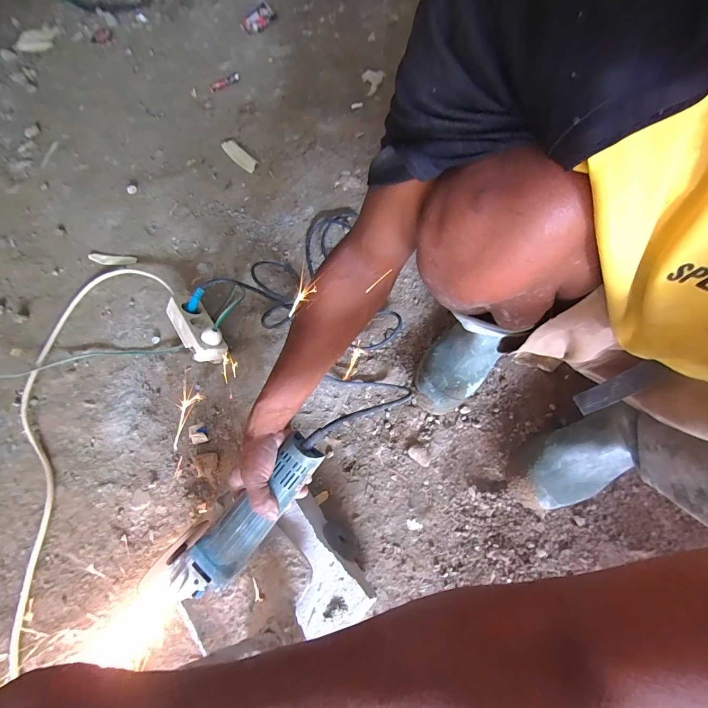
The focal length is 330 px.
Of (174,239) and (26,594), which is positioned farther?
(174,239)

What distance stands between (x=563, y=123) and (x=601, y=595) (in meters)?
0.230

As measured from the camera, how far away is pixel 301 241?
731 mm

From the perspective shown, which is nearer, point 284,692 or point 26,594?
point 284,692

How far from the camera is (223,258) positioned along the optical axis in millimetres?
727

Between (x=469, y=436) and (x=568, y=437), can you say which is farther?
(x=469, y=436)

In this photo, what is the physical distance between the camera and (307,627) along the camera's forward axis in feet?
1.404

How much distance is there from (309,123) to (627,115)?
0.882m

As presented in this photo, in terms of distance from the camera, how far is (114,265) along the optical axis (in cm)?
74.4

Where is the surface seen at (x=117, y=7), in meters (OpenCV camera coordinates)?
(-0.784, -1.149, 1.111)

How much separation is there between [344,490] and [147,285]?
0.601 metres

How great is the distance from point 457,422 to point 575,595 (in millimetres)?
390

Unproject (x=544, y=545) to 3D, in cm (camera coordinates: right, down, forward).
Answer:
(29.4, 29.6, 50.7)

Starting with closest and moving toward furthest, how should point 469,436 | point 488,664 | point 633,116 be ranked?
point 633,116, point 488,664, point 469,436

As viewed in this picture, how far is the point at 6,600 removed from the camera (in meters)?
0.516

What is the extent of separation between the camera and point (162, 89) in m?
0.947

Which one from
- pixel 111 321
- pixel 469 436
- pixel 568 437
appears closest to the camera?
pixel 568 437

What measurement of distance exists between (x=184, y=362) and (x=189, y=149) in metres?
0.593

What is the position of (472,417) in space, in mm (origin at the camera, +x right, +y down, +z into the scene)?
(207, 111, 572)

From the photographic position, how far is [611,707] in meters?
0.152

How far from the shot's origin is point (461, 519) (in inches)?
20.80

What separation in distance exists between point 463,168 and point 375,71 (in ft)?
2.930

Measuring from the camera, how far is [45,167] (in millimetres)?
857
